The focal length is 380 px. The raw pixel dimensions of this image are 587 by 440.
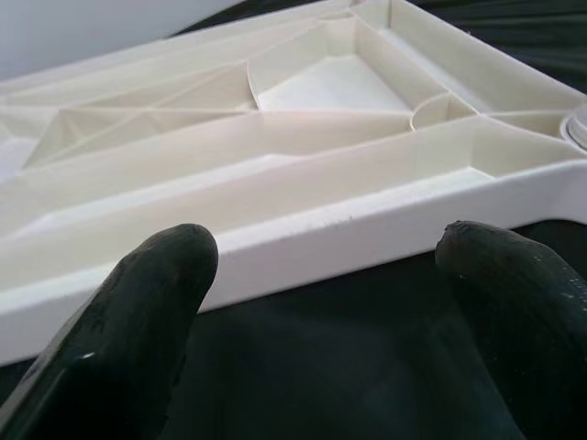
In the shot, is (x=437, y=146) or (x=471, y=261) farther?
(x=437, y=146)

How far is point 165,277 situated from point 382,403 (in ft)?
0.30

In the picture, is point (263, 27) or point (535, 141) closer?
point (535, 141)

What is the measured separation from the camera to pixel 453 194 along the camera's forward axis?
0.13 metres

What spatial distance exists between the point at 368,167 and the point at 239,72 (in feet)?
0.46

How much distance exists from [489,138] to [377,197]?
0.167 feet

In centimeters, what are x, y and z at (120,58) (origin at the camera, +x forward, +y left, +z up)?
(28.5, 13.6, 12.6)

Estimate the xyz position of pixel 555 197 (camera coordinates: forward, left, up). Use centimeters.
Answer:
(13.8, -9.5, 0.9)

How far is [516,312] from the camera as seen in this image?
2.62 inches

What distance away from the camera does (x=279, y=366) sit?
14.1 centimetres

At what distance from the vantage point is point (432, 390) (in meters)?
0.12

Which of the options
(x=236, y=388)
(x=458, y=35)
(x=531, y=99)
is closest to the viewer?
(x=236, y=388)

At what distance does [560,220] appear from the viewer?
5.90 inches

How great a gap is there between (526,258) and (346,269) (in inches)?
3.27

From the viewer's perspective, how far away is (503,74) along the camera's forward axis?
0.19m

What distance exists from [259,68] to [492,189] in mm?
180

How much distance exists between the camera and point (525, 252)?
0.236 feet

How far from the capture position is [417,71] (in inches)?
8.41

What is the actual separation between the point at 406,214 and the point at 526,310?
73 millimetres

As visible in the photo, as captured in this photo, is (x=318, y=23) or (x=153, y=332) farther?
(x=318, y=23)

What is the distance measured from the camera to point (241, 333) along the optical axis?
0.490 feet

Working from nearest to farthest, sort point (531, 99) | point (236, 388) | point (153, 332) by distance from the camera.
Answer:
point (153, 332) → point (236, 388) → point (531, 99)

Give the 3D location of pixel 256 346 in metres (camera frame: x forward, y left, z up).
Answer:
(0.146, 0.016, -0.048)
